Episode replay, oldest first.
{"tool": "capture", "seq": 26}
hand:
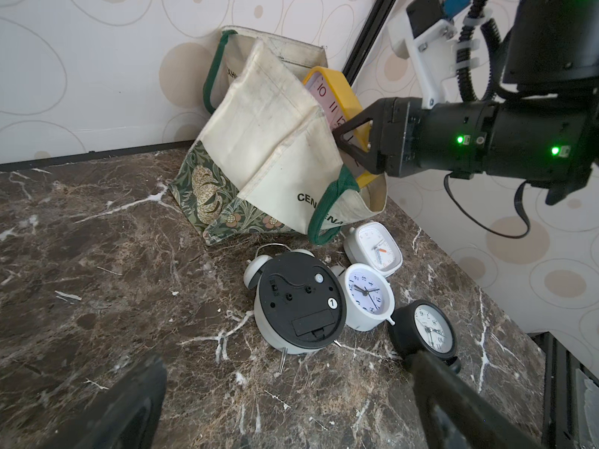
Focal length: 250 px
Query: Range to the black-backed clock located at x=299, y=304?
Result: Close to 30.5cm.
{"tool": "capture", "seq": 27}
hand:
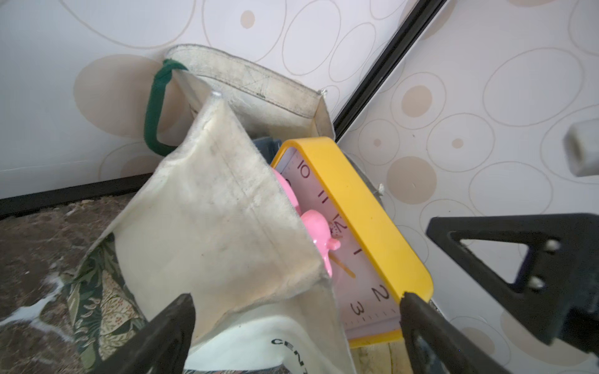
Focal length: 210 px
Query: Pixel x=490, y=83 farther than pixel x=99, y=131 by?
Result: Something like 10.9cm.
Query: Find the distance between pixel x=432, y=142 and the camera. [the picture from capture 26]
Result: It's about 22.8cm away.
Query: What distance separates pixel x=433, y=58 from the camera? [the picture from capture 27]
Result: 40.0cm or so.
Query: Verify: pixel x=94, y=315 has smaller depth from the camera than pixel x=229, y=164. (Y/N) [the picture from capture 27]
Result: N.
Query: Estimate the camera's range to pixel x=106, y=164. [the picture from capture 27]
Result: The depth is 27.8cm.
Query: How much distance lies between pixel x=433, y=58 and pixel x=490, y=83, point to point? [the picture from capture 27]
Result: It comes to 10.5cm.
